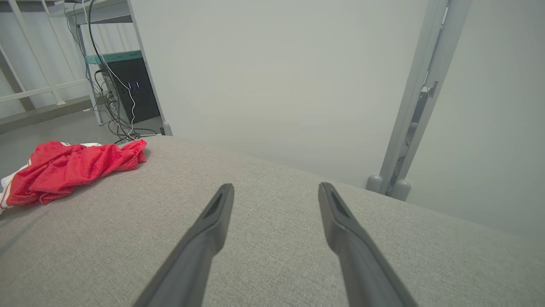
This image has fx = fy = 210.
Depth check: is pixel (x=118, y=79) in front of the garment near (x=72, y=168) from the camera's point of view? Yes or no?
no
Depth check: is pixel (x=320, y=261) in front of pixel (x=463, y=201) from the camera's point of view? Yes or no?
yes
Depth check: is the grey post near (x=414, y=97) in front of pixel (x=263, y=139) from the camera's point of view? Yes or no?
yes
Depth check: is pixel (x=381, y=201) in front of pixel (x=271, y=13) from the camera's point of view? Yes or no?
yes
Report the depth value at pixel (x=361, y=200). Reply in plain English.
Close to 33.6cm.
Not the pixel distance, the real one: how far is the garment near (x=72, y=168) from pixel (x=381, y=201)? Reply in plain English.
Approximately 52.8cm.
